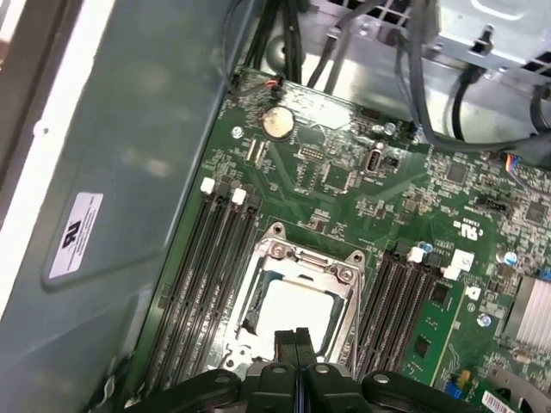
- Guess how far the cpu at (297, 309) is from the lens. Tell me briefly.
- Approximately 21.6 cm.
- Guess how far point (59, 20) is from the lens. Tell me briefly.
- Approximately 7.7 cm.
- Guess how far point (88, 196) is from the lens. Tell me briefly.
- Approximately 11.5 cm.
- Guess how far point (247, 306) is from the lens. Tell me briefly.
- Approximately 21.9 cm.
